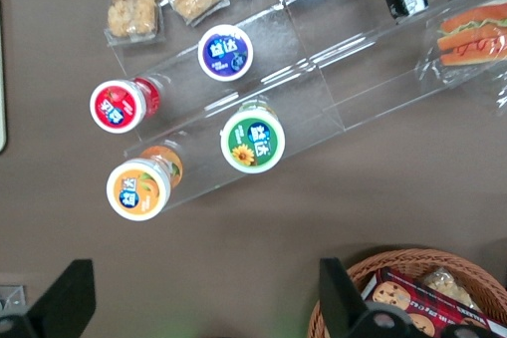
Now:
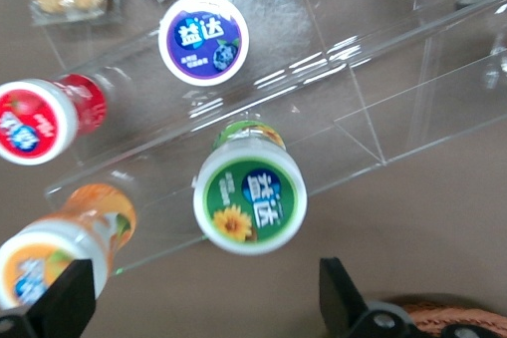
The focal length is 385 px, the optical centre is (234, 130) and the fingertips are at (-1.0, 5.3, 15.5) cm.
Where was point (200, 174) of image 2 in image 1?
[224, 127]
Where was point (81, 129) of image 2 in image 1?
[146, 111]
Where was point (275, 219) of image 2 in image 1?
[267, 152]
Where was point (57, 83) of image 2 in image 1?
[132, 82]
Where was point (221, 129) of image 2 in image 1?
[236, 110]
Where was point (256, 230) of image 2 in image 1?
[256, 158]
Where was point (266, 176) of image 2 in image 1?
[261, 127]
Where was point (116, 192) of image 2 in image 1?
[170, 151]
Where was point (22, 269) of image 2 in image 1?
[125, 183]
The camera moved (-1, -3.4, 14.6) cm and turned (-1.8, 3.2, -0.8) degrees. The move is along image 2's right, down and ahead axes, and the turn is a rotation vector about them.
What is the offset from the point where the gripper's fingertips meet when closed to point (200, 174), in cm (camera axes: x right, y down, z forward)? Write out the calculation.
Same point in image 1: (224, 127)
Lens distortion: small
Corrected for the turn = (224, 127) rotated by (1.8, -3.2, 0.8) degrees = (203, 115)
Shift in y = 115 − 174 = -59 px
Pixels from centre = 115 − 130 = -15 px
Depth = (focal length × move down − pixels from centre × move ahead) ÷ shift = (385 × (-3.4) − (-15) × 14.6) ÷ (-59) = (-1309 − (-219)) ÷ (-59) = -1090 ÷ (-59) = 18.5 cm
Right of the camera = (x − centre x) × depth ÷ focal length = (200 − 234) × 18.5 ÷ 385 = -1.6 cm
Down from the camera = (y − centre y) × depth ÷ focal length = (174 − 130) × 18.5 ÷ 385 = 2.1 cm
From the fingertips = (right, down, depth) − fingertips = (-1.6, 2.1, 18.5) − (-1.0, 5.3, 15.5) = (-0.6, -3.2, 3.0) cm
If I closed now, would that point be between the fingertips? no
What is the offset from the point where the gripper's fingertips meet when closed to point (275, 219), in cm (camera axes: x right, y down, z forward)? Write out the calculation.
Same point in image 1: (267, 152)
Lens distortion: small
Corrected for the turn = (267, 152) rotated by (1.8, -3.2, 0.8) degrees = (245, 140)
Shift in y = 140 − 219 = -79 px
Pixels from centre = 140 − 130 = 10 px
Depth = (focal length × move down − pixels from centre × move ahead) ÷ shift = (385 × (-3.4) − 10 × 14.6) ÷ (-79) = (-1309 − 146) ÷ (-79) = -1455 ÷ (-79) = 18.4 cm
Right of the camera = (x − centre x) × depth ÷ focal length = (275 − 234) × 18.4 ÷ 385 = 2.0 cm
Down from the camera = (y − centre y) × depth ÷ focal length = (219 − 130) × 18.4 ÷ 385 = 4.3 cm
From the fingertips = (right, down, depth) − fingertips = (2.0, 4.3, 18.4) − (-1.0, 5.3, 15.5) = (3.0, -1.0, 2.9) cm
If I closed now, would that point be between the fingertips? no
